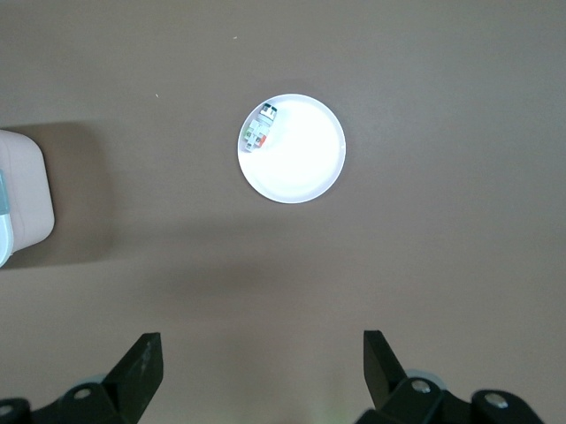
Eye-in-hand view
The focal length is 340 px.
farther from lens, the surface at (0, 223) or the surface at (509, 36): The surface at (509, 36).
the surface at (409, 163) depth estimate: 23.5 in.
the surface at (405, 205) distance to camera: 23.9 in.
the surface at (249, 303) distance from viewpoint: 25.2 in.
camera depth of the surface at (369, 109): 23.1 in.
the surface at (537, 212) depth (from camera): 23.7 in.
3D dist the surface at (405, 205) to the surface at (537, 212): 9.2 in.
